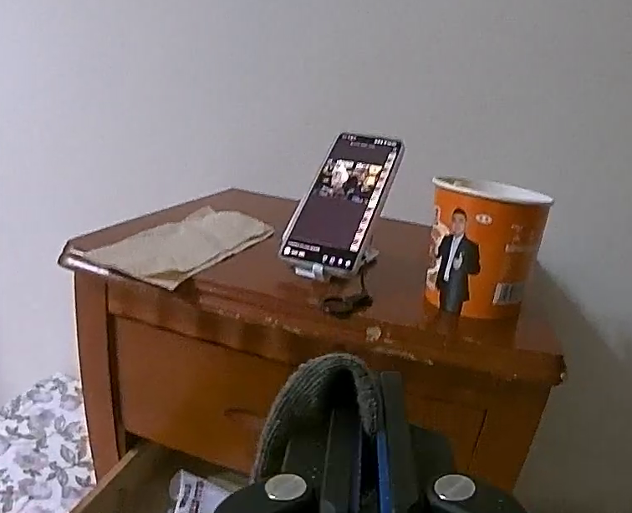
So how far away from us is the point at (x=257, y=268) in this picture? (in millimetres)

~485 mm.

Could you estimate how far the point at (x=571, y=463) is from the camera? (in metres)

~0.794 m.

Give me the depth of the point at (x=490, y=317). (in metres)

~0.429 m.

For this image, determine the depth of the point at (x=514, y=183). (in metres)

~0.722 m.

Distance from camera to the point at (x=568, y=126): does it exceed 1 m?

Nope.

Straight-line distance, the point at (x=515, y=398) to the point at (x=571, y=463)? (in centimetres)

~54.7 cm.

